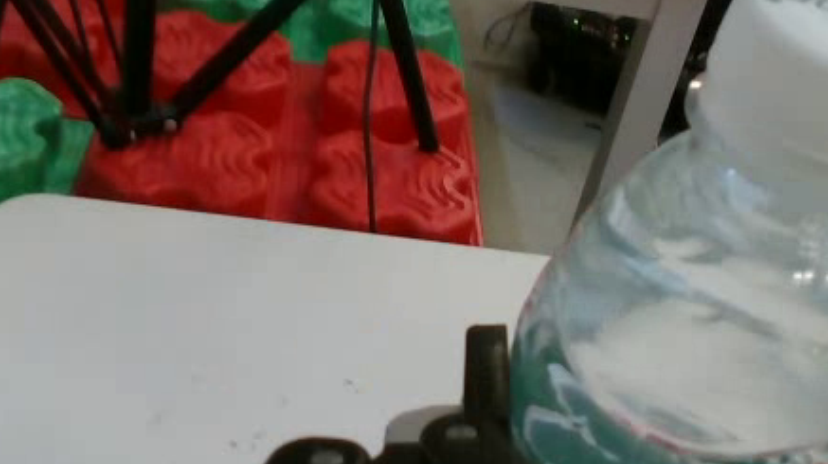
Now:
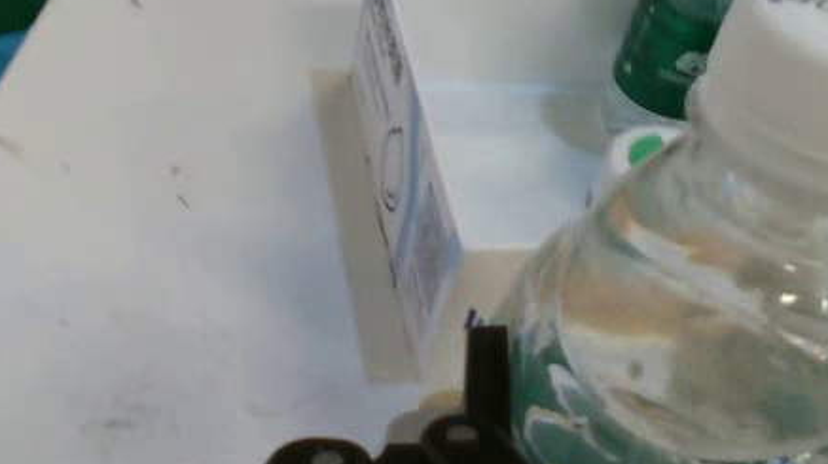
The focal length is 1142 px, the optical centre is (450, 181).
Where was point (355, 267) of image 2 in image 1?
out of view
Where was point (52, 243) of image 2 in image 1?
out of view
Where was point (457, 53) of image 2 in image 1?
out of view
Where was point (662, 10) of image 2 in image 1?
out of view
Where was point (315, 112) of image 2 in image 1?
out of view
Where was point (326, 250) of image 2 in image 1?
out of view
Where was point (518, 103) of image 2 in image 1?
out of view
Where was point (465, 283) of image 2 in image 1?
out of view
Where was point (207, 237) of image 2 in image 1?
out of view
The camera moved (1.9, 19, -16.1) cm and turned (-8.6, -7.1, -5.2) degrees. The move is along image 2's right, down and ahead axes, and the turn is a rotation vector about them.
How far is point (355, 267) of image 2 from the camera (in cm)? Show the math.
Same point in image 1: out of view, so can't triangulate
Depth ≈ 50.2 cm
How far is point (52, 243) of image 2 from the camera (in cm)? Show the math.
Same point in image 1: out of view, so can't triangulate
Depth ≈ 47.9 cm
